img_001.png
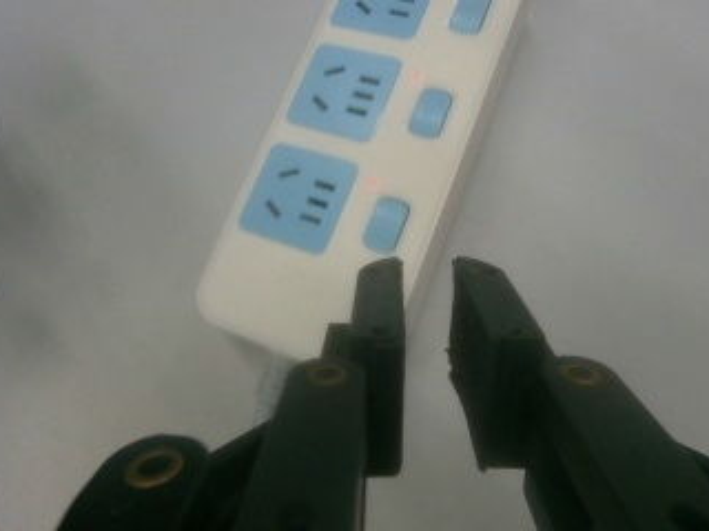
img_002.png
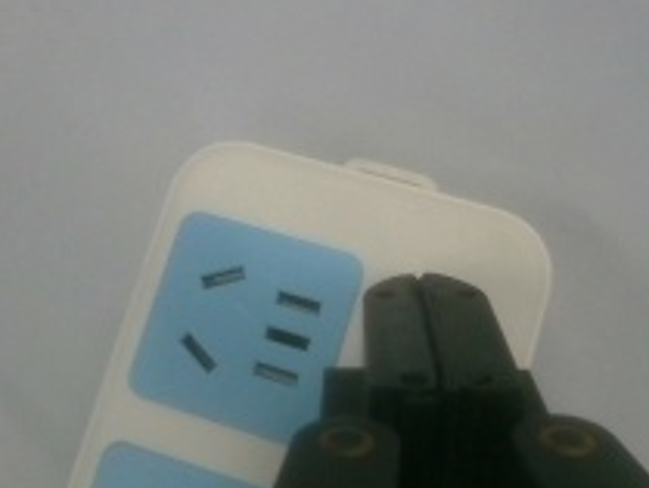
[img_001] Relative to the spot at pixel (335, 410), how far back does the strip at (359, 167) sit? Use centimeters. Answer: The gap is 10.0cm.
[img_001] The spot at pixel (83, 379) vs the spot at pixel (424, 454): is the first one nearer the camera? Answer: No.
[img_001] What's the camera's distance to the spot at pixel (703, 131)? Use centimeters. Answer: Roughly 16.8cm from the viewpoint.
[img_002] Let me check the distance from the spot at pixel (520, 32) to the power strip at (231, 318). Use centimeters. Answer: Just about 9.0cm.
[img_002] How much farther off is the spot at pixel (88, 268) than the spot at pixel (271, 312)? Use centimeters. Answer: About 3.5cm further away.
